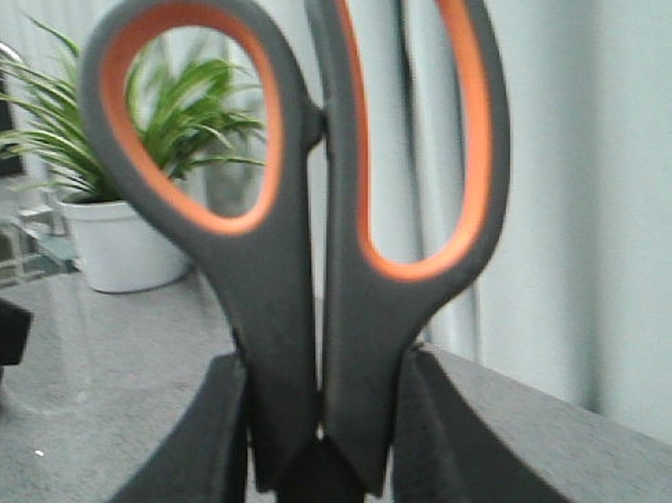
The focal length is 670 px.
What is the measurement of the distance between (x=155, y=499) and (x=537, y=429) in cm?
52.4

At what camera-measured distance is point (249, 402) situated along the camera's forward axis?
0.102m

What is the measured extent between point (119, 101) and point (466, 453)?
6.7 cm

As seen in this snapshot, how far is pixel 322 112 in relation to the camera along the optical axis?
10.3 cm

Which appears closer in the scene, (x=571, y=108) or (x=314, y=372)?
(x=314, y=372)

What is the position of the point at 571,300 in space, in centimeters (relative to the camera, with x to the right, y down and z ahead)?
(20.1, 4.1, 58.5)

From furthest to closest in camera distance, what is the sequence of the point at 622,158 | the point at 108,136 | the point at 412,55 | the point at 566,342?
the point at 412,55
the point at 566,342
the point at 622,158
the point at 108,136

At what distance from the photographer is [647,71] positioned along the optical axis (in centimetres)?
47.7

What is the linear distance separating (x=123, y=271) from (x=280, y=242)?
2.972 ft

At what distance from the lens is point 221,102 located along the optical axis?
0.912 meters

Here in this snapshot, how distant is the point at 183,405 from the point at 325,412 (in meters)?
0.556

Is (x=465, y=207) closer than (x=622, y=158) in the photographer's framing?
Yes

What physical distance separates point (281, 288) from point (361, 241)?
0.046 feet

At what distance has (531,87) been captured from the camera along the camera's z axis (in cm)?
55.5

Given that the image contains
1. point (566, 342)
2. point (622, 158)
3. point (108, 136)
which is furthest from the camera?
point (566, 342)

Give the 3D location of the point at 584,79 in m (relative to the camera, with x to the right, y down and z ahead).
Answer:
(0.198, -0.137, 0.541)

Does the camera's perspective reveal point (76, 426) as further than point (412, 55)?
No

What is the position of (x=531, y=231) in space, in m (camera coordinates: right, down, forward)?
(0.169, -0.018, 0.590)

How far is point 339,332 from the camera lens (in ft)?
0.335

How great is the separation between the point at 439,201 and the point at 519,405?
204mm

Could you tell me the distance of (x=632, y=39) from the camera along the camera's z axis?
487 millimetres

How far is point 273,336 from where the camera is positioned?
101 mm

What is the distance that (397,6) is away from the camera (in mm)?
661
